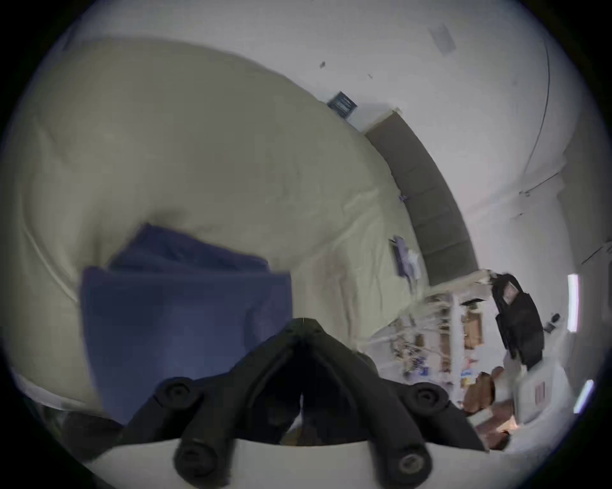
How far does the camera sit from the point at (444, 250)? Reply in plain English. The distance from the camera to the point at (444, 250) is 721 millimetres.
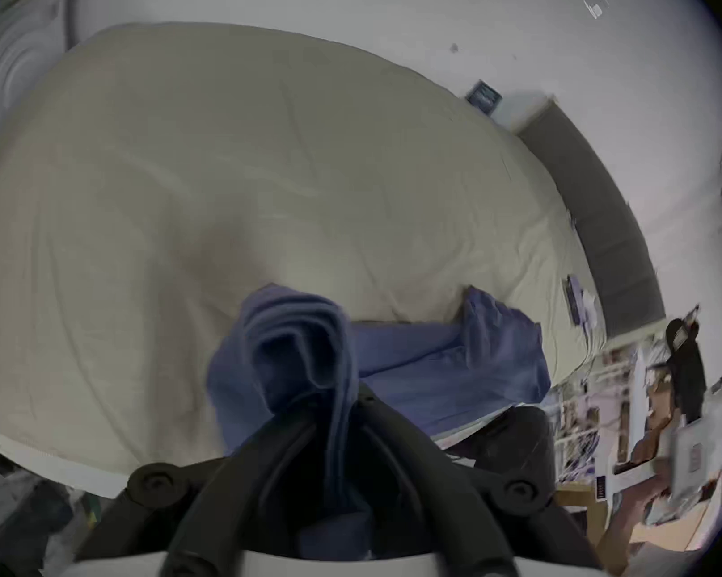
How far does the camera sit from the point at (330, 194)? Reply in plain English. The distance from the camera to the point at (330, 194) is 324 millimetres.
